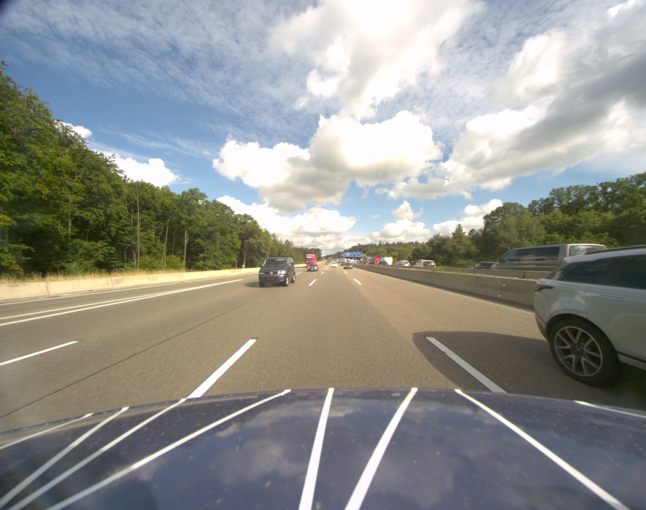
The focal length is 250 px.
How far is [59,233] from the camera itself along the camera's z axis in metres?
39.9

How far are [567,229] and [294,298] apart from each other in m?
65.0

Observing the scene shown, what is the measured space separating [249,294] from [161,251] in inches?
2443

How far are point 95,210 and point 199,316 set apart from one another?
50.0 m

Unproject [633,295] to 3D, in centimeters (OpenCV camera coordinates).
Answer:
(460, 61, 345)

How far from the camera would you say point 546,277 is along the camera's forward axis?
11.3ft

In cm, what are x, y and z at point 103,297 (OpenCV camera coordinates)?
(-1215, 239, 1406)

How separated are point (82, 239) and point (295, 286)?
54.3 meters

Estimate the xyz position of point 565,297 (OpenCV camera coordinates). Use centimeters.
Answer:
(326, 57, 317)

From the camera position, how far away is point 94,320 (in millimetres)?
8013

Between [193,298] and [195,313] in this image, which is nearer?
[195,313]

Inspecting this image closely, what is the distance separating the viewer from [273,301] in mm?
10935

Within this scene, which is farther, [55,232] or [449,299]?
[55,232]

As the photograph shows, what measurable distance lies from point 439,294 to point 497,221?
278 feet

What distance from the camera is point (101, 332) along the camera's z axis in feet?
21.3

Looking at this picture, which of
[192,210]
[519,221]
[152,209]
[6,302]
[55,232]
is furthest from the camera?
[192,210]

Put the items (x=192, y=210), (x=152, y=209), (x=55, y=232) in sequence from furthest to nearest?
(x=192, y=210)
(x=152, y=209)
(x=55, y=232)

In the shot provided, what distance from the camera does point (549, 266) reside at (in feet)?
11.8

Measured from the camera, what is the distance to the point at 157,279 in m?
21.3

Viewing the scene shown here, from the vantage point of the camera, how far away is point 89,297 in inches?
559

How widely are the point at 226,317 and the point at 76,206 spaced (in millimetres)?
43475

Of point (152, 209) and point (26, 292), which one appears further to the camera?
point (152, 209)

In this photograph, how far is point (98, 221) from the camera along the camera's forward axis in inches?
1725
